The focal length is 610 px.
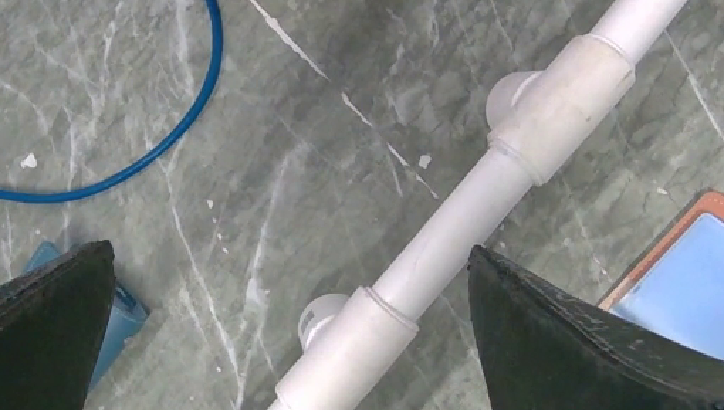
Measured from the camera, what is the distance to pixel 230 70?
0.370 metres

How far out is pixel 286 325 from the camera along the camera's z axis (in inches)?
13.46

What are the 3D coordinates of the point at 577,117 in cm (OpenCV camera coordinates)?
(9.1, -3.8, 26.9)

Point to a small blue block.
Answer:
(118,317)

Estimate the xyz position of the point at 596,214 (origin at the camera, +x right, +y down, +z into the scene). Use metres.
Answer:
(0.118, 0.005, 0.320)

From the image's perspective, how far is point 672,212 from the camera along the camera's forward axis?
1.030 ft

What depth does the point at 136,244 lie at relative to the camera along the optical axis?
14.41 inches

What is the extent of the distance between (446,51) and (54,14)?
0.883ft

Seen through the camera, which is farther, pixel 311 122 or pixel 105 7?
pixel 105 7

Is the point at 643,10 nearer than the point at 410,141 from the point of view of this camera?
Yes

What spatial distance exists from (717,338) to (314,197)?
20.9cm

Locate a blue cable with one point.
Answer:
(171,139)

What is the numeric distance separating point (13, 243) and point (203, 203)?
5.38 inches

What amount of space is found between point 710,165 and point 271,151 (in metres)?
0.229

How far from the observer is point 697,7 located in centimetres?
32.5

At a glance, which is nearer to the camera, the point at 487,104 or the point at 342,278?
the point at 487,104

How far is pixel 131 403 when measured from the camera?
352mm

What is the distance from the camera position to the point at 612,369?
8.1 cm

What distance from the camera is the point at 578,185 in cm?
32.4
